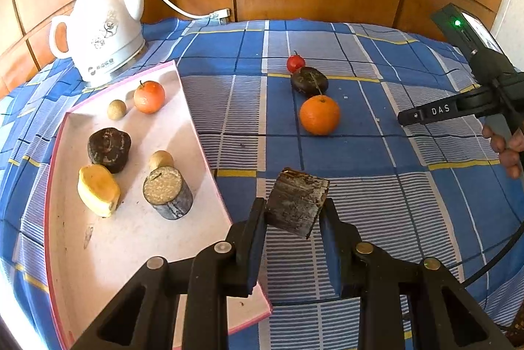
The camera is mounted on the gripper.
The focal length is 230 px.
If the image is cropped to the columns between its right edge and the yellow fruit @ (117, 108)'s center, is the dark fruit @ (309, 81)'s center inside the crop?
(a) yes (b) no
a

Rotate the picture so its left edge becomes the top. Is the yellow fruit @ (117, 108) now below or above the dark fruit @ (309, 81)?
(a) above (b) below
a

